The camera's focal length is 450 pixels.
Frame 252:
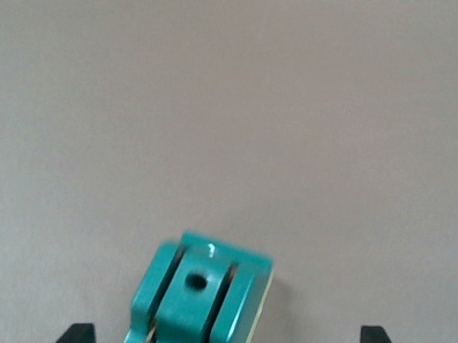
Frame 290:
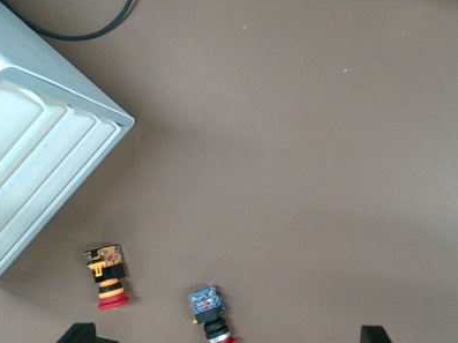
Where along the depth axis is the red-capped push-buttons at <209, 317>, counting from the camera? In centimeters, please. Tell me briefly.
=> Estimated at 54.1 cm.
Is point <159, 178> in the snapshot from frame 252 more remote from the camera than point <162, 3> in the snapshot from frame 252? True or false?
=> false
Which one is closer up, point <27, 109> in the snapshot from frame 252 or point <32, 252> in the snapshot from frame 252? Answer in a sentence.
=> Pretty sure it's point <32, 252> in the snapshot from frame 252.
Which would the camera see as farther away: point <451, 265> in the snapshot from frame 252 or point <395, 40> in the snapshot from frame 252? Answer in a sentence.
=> I think point <395, 40> in the snapshot from frame 252.
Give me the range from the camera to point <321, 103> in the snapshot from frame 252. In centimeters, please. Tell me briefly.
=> Estimated at 28.1 cm.
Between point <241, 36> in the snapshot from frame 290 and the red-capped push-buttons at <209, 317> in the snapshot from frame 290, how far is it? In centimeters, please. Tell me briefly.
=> About 35.1 cm apart.
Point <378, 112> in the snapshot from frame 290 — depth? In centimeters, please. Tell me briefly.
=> 55.5 cm.
